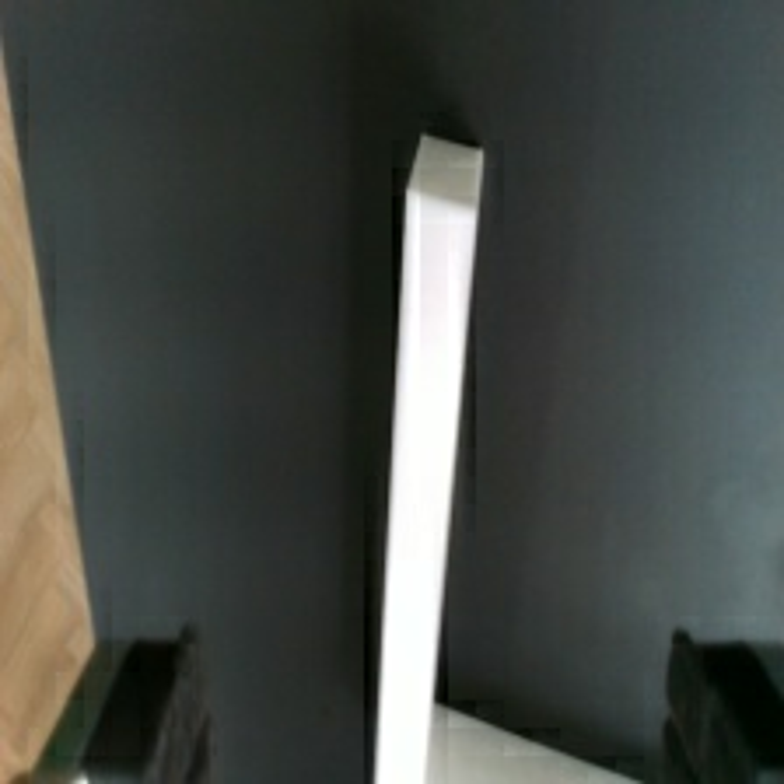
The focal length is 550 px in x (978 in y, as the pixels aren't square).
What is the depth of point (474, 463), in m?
0.218
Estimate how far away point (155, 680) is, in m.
0.075
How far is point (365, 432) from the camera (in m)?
0.224
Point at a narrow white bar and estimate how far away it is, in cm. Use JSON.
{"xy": [442, 201], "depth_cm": 15.8}
